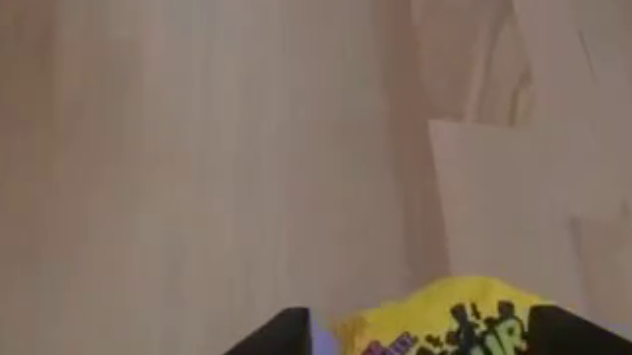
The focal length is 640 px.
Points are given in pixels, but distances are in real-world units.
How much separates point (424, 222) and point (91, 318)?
0.10 metres

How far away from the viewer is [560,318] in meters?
0.09

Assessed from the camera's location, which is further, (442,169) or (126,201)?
(442,169)

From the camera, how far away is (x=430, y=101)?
22.2cm

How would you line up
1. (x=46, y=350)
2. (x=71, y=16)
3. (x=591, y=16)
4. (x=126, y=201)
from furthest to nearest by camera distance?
(x=591, y=16) → (x=71, y=16) → (x=126, y=201) → (x=46, y=350)

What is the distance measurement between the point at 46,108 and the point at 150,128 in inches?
1.13

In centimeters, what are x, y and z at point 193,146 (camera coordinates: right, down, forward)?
(-3.6, -0.9, 19.1)

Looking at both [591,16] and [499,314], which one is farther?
[591,16]

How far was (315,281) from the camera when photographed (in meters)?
0.18

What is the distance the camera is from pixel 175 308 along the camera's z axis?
0.546 feet

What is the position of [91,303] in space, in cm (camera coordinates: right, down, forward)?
(-5.7, 3.2, 16.2)

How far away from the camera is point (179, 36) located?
210 mm

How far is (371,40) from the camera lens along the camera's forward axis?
0.23 metres

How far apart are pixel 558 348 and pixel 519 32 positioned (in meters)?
0.19

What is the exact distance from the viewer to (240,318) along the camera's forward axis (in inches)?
6.66

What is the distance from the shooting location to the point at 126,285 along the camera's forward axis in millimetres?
167

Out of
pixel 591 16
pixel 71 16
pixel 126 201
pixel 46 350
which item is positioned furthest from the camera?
pixel 591 16

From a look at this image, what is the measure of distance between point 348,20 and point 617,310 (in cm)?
13.5

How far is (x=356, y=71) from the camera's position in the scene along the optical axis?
0.724 ft

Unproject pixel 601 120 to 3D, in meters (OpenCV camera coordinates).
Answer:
(0.109, -0.022, 0.239)

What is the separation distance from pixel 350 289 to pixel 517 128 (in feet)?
0.30

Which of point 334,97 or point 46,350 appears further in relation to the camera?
point 334,97
